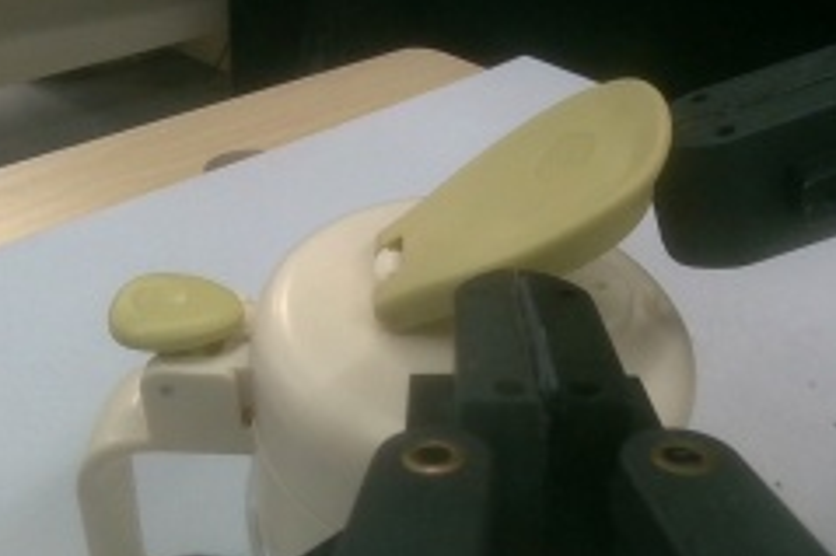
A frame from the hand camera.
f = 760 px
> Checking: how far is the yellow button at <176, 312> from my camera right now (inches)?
5.0 in
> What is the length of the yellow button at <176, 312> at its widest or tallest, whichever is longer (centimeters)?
2.1 cm
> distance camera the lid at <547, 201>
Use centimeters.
10.1 cm
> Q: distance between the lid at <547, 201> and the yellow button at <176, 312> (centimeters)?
6.6 cm
